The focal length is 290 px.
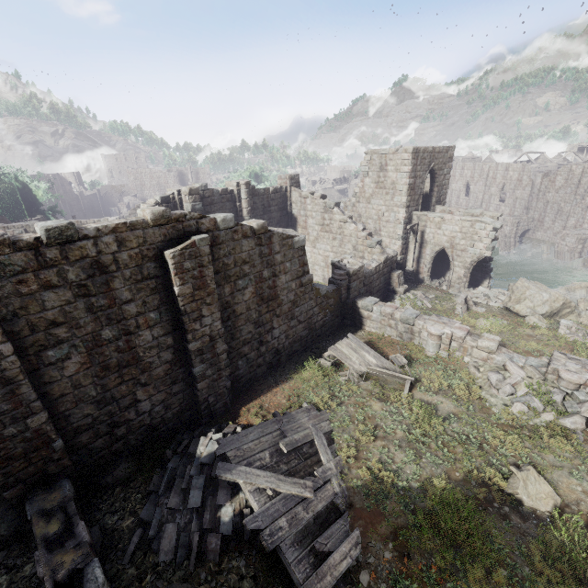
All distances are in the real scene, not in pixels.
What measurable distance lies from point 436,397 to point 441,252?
17614mm

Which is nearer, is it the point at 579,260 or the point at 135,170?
the point at 579,260

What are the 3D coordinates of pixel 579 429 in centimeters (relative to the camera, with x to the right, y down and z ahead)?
(893, 424, 920)

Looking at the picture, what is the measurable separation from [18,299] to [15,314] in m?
0.34

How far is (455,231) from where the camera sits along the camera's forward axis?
20859mm

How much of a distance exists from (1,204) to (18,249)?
49.8m

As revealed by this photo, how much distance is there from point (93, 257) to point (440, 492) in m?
10.9

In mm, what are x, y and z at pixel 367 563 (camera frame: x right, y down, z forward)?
(1638, 6048, 6594)

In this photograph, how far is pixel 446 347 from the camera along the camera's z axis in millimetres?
13328

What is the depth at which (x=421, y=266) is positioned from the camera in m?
23.8

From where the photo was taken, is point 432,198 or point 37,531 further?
point 432,198

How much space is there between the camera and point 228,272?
407 inches

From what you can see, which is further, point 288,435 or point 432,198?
point 432,198

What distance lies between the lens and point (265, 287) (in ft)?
38.9

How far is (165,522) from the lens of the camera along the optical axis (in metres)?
7.58

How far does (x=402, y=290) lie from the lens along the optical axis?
1962 centimetres

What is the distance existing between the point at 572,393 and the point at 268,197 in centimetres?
2017

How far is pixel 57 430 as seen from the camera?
25.5 feet

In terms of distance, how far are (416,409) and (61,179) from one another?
272 ft

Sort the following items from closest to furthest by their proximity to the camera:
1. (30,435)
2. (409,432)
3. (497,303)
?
(30,435) → (409,432) → (497,303)

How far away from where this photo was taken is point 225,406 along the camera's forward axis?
443 inches

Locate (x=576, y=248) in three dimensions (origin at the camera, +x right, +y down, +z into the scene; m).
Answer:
(31.80, -5.12, 33.09)

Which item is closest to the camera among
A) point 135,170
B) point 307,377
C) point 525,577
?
point 525,577
